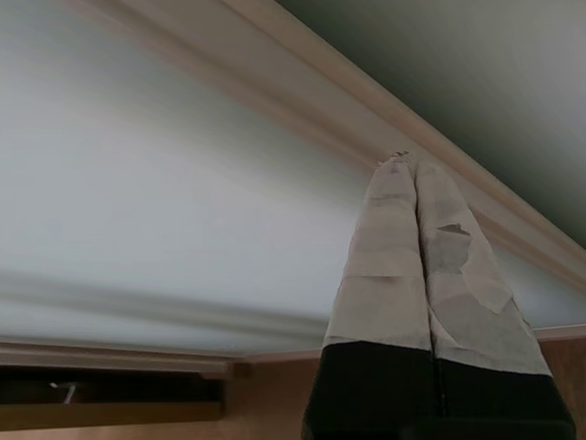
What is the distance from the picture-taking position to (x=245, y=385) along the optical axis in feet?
3.953

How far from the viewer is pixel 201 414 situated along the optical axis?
4.036 ft

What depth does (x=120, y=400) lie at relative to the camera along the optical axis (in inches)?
44.70

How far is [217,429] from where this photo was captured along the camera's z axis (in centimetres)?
122.8

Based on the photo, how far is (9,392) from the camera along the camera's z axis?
0.991 meters

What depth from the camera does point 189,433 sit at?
4.224 ft
